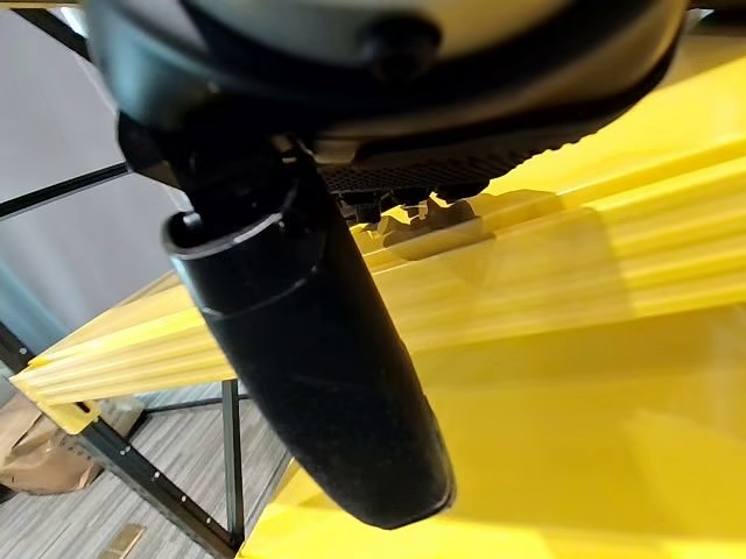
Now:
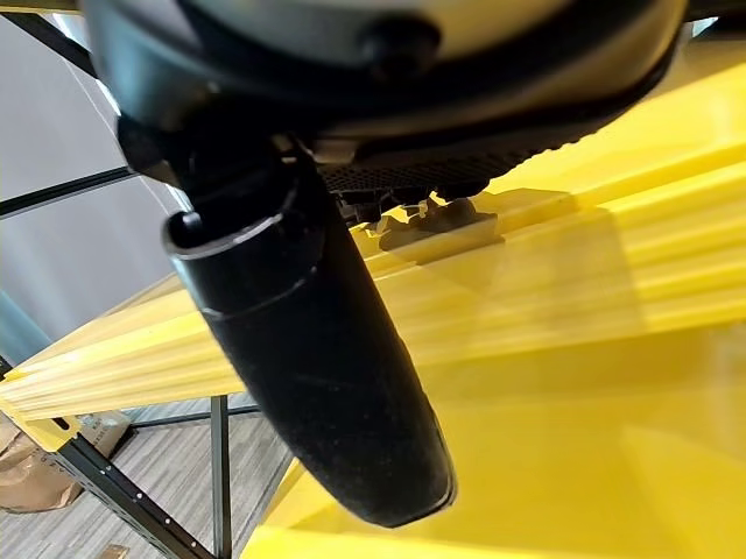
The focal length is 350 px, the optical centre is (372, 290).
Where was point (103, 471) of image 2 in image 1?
[122, 451]
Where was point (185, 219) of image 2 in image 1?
on the gripper
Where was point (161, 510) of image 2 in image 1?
[177, 488]
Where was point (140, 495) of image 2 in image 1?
[157, 474]
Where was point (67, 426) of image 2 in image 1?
[87, 410]
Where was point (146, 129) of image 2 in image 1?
on the gripper
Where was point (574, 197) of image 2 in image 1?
[553, 196]
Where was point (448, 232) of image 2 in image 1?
[443, 229]
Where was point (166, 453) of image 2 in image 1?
[179, 437]
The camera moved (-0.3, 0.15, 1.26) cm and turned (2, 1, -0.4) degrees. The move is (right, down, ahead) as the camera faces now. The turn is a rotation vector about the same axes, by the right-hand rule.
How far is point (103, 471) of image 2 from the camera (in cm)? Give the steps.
In image 1: (122, 451)
Lens distortion: small
With the camera's turn undone = (122, 451) rotated by (-2, -1, 0.4) degrees = (107, 466)
Parallax in y = 466 - 471 = -5 px, too small to triangulate
Estimated depth ≈ 44.4 cm
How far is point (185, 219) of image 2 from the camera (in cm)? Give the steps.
In image 1: it moves with the camera, so can't triangulate
Estimated depth ≈ 6.1 cm
